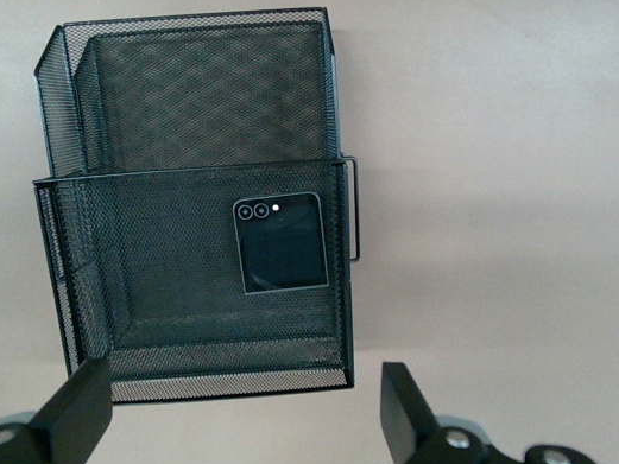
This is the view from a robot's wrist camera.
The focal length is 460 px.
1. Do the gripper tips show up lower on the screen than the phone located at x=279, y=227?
yes
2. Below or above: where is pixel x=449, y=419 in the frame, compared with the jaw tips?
below
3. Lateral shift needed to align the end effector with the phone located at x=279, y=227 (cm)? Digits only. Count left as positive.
-1.2
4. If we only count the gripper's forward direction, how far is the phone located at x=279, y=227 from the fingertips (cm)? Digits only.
21.8
